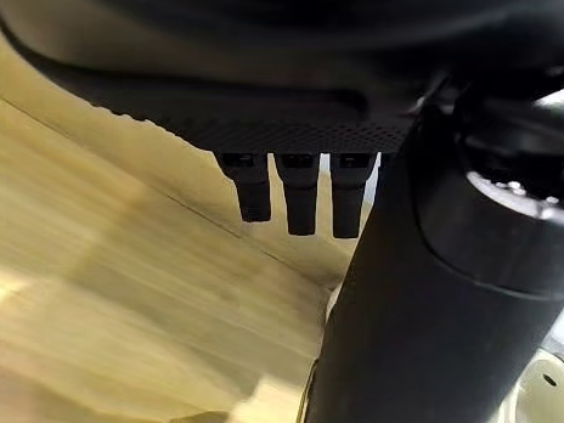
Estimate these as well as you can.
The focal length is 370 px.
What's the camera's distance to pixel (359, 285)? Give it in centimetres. approx. 7.5 centimetres
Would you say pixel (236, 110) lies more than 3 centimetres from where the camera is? yes
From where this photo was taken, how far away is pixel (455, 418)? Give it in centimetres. approx. 7.5 centimetres
